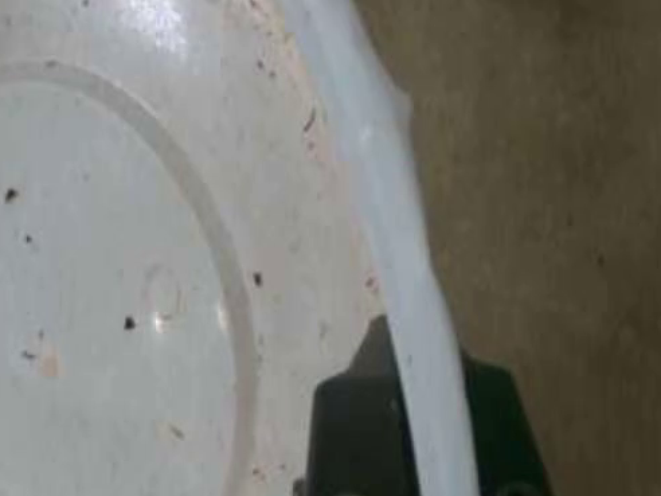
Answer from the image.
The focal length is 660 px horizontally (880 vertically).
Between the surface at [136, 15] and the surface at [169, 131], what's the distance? Roughly 2.2 centimeters in a straight line.
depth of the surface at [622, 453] 71.5 centimeters, roughly.
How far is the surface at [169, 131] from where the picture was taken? Around 17.1 centimeters.
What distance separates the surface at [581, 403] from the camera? 73.1 centimeters from the camera.
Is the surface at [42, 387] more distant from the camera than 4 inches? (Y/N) Y.
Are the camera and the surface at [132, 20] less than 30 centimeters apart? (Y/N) Y.
